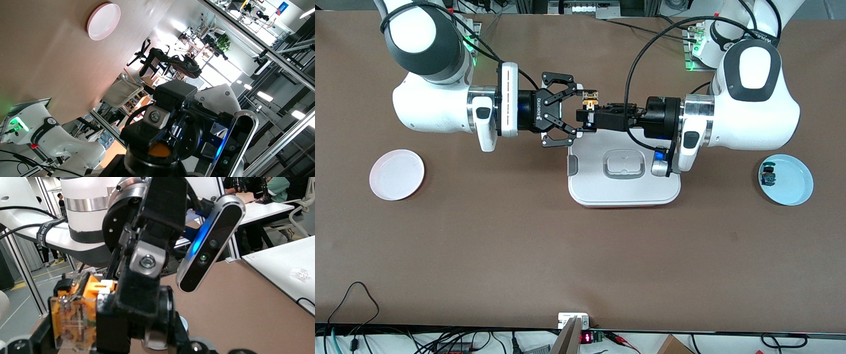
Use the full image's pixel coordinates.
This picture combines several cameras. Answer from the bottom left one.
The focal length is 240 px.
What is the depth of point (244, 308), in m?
0.905
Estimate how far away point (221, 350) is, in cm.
74.5
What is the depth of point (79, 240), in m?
0.331
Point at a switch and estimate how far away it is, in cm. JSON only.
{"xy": [76, 317], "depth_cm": 12.4}
